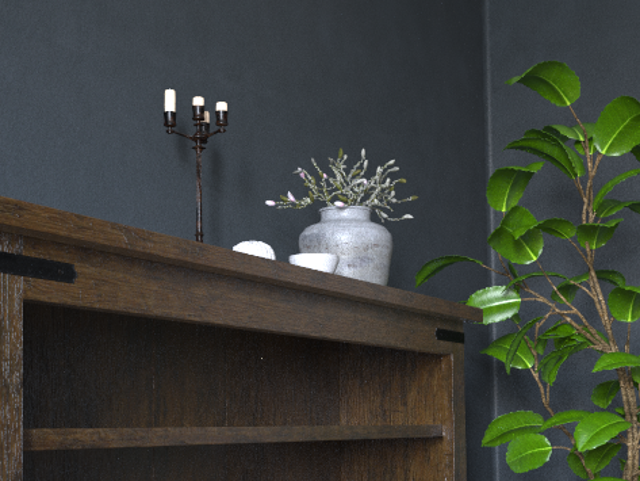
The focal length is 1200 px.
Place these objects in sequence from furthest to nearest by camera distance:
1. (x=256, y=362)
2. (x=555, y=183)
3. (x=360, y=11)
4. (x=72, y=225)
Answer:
(x=555, y=183), (x=360, y=11), (x=256, y=362), (x=72, y=225)

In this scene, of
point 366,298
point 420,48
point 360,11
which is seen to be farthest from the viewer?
point 420,48

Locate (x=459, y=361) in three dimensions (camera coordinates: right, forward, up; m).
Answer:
(0.39, 3.30, -0.33)

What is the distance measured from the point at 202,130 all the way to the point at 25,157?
19.5 inches

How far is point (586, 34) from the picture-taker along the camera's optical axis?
4.73m

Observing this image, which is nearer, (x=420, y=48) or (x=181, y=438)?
(x=181, y=438)

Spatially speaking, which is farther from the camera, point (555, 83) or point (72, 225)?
point (555, 83)

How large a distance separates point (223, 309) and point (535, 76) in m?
1.64

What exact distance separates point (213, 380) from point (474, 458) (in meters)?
1.85

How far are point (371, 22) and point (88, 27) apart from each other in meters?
1.47

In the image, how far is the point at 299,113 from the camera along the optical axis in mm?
3501

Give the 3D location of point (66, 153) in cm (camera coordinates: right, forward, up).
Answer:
(-53, 259, 18)

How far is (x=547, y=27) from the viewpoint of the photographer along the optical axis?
481cm

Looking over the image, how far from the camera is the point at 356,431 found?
2787mm

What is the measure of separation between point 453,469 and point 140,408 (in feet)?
3.20

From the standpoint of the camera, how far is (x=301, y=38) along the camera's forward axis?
354 centimetres

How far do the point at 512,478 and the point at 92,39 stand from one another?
2.66m

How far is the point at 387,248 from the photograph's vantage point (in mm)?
3065

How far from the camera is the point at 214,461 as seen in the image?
2.88 metres

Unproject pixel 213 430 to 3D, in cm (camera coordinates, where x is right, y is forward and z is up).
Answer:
(-20, 227, -36)

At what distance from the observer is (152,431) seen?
6.90 feet

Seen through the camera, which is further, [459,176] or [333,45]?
[459,176]

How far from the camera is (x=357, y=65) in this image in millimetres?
3863
